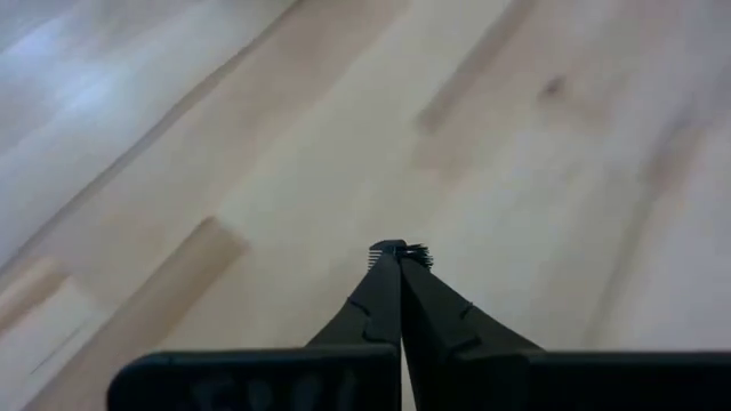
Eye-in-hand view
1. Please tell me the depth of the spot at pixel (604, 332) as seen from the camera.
about 0.157 meters
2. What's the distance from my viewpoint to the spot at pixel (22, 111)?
about 0.164 meters
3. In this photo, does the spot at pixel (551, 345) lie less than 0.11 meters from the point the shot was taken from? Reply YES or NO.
NO
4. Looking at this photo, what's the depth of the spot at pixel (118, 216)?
about 0.153 meters
